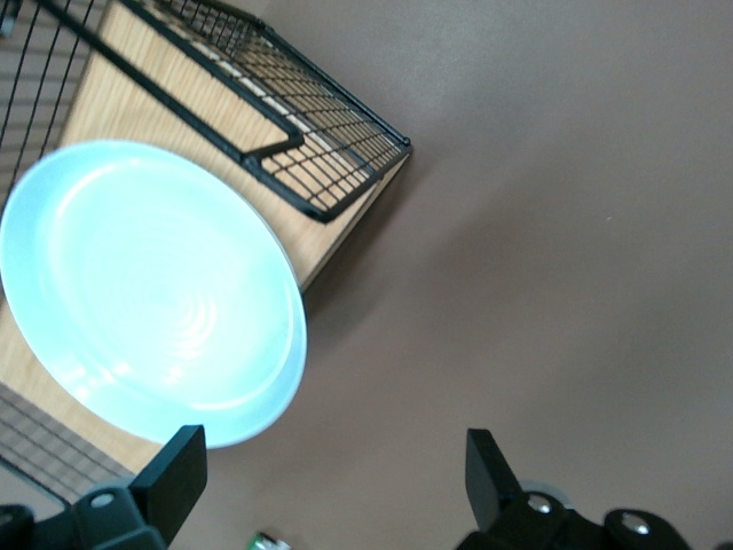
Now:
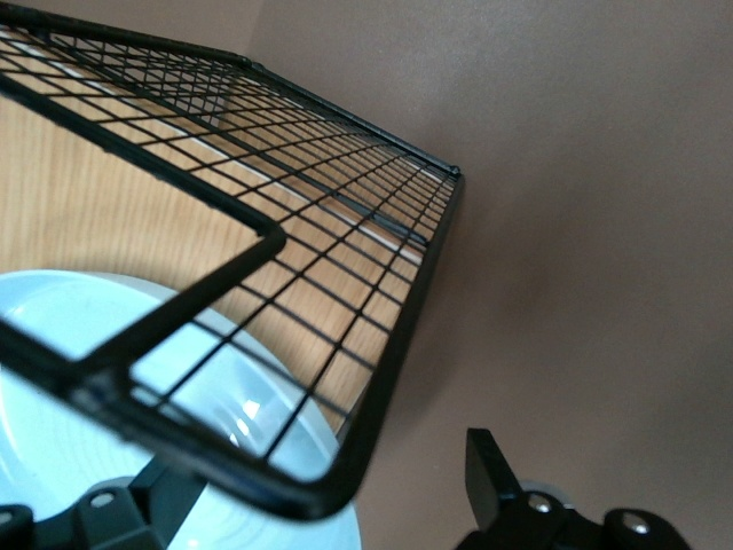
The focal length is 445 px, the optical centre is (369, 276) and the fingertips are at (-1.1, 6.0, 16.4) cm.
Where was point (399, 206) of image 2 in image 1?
[361, 149]
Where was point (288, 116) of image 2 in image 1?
[288, 74]
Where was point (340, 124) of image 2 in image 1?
[327, 88]
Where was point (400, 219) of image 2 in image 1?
[361, 156]
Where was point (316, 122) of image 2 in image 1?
[308, 83]
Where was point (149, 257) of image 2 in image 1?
[195, 149]
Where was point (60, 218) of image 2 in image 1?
[135, 112]
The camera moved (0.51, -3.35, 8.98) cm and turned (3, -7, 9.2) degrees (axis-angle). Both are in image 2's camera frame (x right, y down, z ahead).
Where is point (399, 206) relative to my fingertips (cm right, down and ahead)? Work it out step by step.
Match in image 1: (361, 149)
Lens distortion: small
Corrected for the turn = (361, 149) rotated by (-3, 7, -9.2) degrees = (397, 172)
Disparity in y = 172 - 206 = -34 px
Pixels from centre = 172 - 276 = -104 px
Depth = (focal length · move down - pixels from centre · move ahead) / disparity = (445 · (-3.35) - (-104) · 8.98) / (-34) = (-1490.75 - (-933.92)) / (-34) = -556.83 / (-34) = 16.4 cm
Right of the camera = (x - centre x) · depth / focal length = (399 - 369) · 16.4 / 445 = 1.1 cm
Down from the camera = (y - centre y) · depth / focal length = (206 - 276) · 16.4 / 445 = -2.6 cm
From the fingertips = (right, down, depth) - fingertips = (1.1, -2.6, 16.4) - (-1.1, 6.0, 16.4) = (2.2, -8.6, 0.0) cm
Between the fingers? no
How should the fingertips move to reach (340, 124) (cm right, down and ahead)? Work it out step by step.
Match in image 1: (327, 88)
Lens distortion: small, but there's too little parallax to triangulate reliably
Depth by eye ≈ 26.2 cm
Right of the camera = (x - centre x) · depth / focal length = (340 - 369) · 26.2 / 445 = -1.7 cm
Down from the camera = (y - centre y) · depth / focal length = (124 - 276) · 26.2 / 445 = -8.9 cm
From the fingertips = (right, down, depth) - fingertips = (-1.7, -8.9, 26.2) - (-1.1, 6.0, 16.4) = (-0.6, -14.9, 9.8) cm
Between the fingers? no
